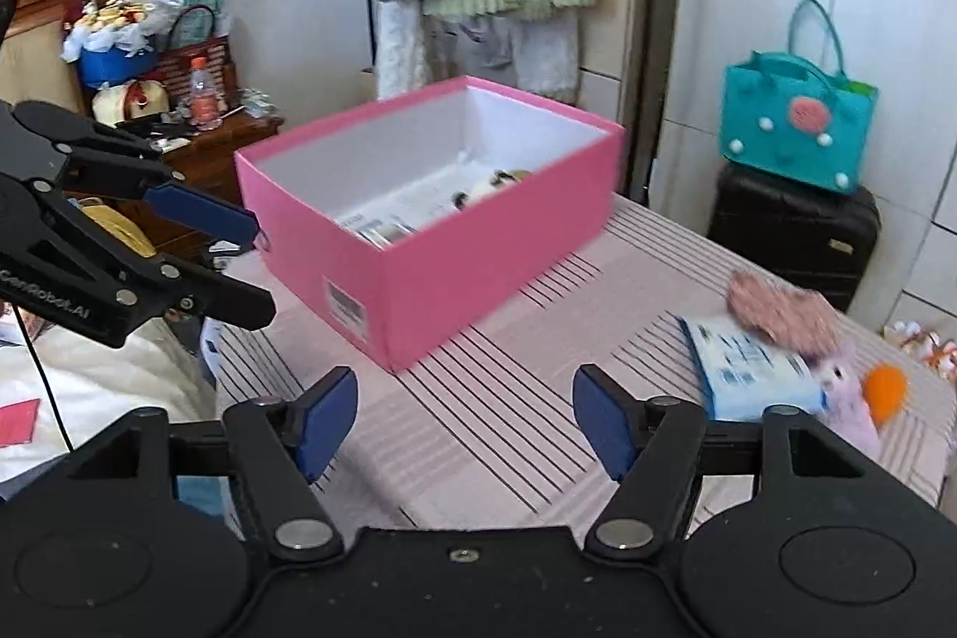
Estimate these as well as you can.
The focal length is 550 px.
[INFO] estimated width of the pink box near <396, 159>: 32.3 cm
